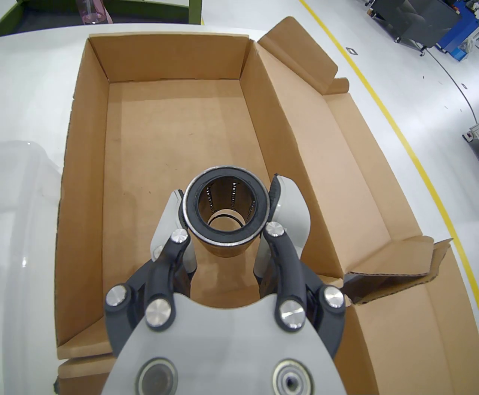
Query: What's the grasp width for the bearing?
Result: 5.0 centimetres wide.
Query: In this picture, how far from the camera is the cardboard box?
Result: I'd say 24.6 centimetres.
